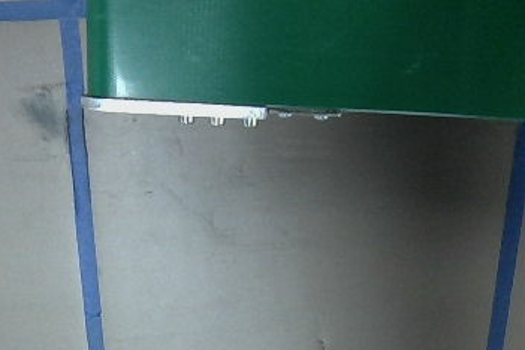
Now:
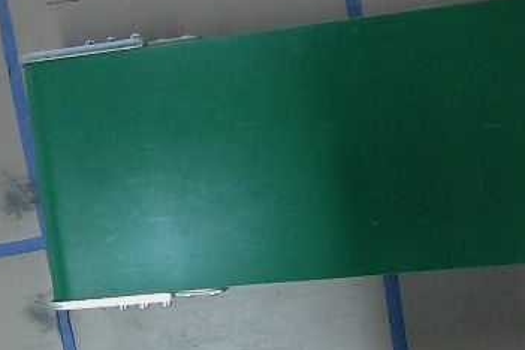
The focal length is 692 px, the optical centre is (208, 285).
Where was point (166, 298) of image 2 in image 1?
[255, 115]
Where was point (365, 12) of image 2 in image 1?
out of view
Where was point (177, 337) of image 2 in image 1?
[229, 170]
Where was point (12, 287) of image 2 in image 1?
[5, 70]
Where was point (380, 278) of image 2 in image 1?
[512, 127]
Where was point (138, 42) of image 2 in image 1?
out of view
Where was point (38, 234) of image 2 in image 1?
out of view
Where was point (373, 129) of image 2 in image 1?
out of view
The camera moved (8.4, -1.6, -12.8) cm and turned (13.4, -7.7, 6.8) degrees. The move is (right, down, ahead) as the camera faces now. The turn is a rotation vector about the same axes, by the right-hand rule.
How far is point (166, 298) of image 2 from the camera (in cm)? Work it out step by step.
Match in image 1: (255, 115)
Lens distortion: small
With the camera's turn undone = (255, 115) rotated by (-13.4, 7.7, -6.8) degrees = (336, 269)
Disparity in x = 336 - 166 = 170 px
Pixels from centre = 336 - 208 = 128 px
Depth = (focal length * move right - pixels from centre * move ahead) / disparity = (692 * 8.4 - 128 * (-12.8)) / 170 = (5812.8 - (-1638.4)) / 170 = 7451.2 / 170 = 43.8 cm
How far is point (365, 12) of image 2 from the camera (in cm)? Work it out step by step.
Match in image 1: out of view, so can't triangulate
Depth: about 46.3 cm
